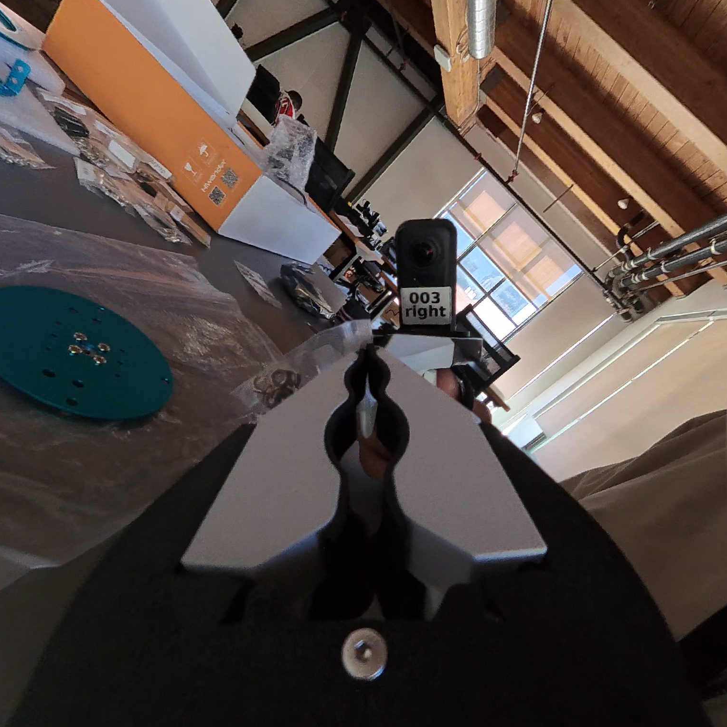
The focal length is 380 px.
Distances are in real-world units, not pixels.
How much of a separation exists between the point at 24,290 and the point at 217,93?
72.9 cm

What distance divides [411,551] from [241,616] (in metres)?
0.031

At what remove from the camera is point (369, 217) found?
14.648ft

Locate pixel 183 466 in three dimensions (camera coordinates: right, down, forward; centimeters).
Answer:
(-8.3, 4.8, 17.8)

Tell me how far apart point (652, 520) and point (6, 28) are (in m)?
0.653

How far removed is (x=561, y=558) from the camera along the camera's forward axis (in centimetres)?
6.3

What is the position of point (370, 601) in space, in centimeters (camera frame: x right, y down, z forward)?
(0.4, 12.9, 20.0)

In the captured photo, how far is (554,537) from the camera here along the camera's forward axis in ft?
0.216

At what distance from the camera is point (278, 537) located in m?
0.067

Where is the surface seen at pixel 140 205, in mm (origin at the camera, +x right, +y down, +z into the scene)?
(-191, -135, 346)

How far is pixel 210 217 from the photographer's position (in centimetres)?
45.0

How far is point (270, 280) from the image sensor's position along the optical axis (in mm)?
489

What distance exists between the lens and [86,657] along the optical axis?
51 millimetres

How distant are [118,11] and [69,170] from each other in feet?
1.210

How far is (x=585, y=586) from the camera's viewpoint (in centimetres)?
5.8

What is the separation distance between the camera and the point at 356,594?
196mm

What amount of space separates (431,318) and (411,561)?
25.0 centimetres

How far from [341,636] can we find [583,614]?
37mm
